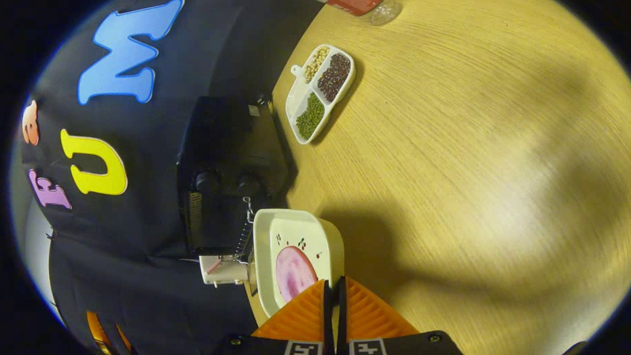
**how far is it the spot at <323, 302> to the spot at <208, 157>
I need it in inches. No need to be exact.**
10 in

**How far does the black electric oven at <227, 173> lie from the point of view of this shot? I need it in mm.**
303 mm

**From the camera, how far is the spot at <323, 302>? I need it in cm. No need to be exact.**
10 cm

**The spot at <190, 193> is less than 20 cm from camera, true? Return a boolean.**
false

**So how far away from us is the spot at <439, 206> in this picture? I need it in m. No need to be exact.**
0.14 m

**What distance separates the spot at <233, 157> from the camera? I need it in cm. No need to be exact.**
31 cm

